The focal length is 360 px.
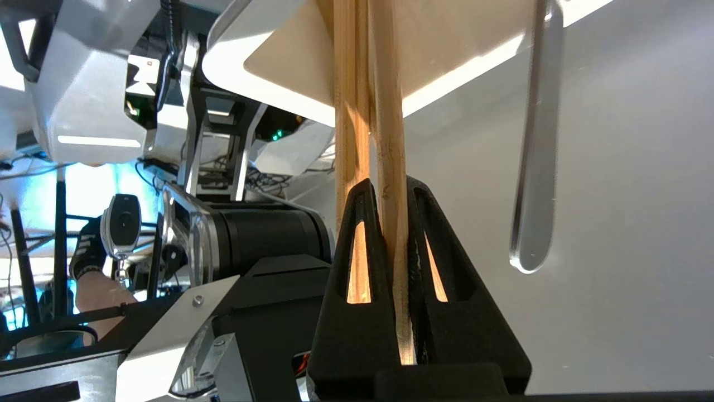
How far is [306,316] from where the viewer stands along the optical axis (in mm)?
403

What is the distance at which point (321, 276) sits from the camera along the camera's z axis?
44.5 centimetres

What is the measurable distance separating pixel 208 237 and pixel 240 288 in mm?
96

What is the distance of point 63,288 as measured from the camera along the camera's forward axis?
4.913ft

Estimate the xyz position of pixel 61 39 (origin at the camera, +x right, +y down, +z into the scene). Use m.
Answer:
(-0.415, -0.235, 0.509)

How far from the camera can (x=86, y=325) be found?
1.027ft

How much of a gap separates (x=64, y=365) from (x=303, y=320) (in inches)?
8.15

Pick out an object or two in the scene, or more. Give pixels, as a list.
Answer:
- chopstick [390,139]

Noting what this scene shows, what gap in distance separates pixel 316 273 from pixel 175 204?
1.330ft

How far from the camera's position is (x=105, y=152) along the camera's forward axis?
2.506 feet

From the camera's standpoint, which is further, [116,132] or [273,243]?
[116,132]

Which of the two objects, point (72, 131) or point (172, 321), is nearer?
point (172, 321)

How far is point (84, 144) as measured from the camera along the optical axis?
2.372 ft

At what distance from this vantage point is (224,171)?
80.5 centimetres

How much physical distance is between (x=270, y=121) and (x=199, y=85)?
204 mm

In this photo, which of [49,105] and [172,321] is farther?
[49,105]

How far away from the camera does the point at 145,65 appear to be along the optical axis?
2.005ft

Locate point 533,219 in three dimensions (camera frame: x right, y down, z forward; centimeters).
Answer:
(6.0, 0.4, 12.2)
